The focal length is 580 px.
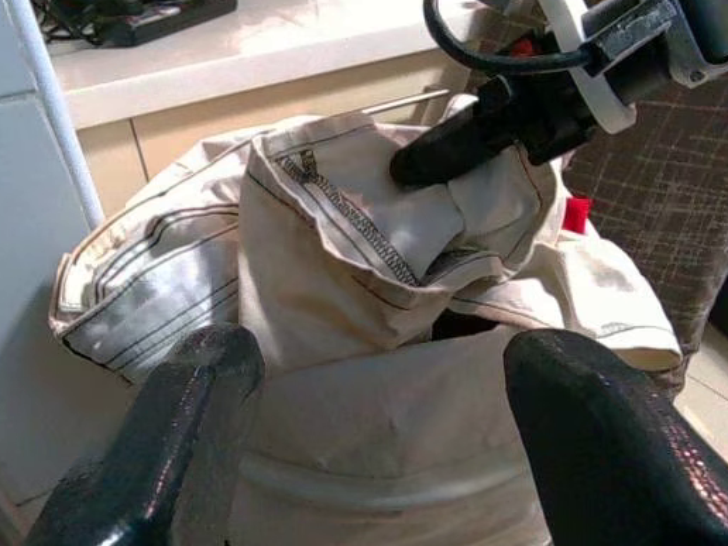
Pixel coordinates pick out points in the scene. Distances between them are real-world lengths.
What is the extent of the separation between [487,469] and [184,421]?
32.0cm

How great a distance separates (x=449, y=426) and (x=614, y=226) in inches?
15.44

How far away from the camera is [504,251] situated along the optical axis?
34.0 centimetres

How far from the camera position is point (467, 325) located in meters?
0.313

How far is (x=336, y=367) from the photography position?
0.295 metres

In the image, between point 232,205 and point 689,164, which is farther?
point 689,164

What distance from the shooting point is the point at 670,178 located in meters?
0.576

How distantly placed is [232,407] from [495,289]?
25.6 cm

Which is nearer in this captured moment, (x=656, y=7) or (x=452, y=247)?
(x=656, y=7)

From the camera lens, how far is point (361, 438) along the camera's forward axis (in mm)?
322

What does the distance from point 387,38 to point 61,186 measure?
0.496 metres

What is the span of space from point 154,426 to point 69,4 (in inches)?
31.98

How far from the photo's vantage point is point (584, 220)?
41.8cm

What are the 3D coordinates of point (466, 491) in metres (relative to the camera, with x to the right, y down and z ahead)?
(0.063, 0.135, 0.355)

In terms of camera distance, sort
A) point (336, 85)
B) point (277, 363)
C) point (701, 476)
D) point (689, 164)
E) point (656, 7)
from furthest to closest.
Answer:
point (336, 85) > point (689, 164) > point (277, 363) > point (656, 7) > point (701, 476)

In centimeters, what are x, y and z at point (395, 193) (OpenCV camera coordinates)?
(1.7, -4.3, 32.0)

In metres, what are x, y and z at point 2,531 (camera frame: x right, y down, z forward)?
(-0.276, 0.197, 0.418)

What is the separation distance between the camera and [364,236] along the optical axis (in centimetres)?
29.0

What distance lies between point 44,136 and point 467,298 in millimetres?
247

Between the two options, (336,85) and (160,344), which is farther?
(336,85)

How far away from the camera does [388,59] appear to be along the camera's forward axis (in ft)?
2.438

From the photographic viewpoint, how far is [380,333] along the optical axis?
0.281m

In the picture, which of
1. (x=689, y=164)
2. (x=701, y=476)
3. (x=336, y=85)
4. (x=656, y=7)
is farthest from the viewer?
(x=336, y=85)
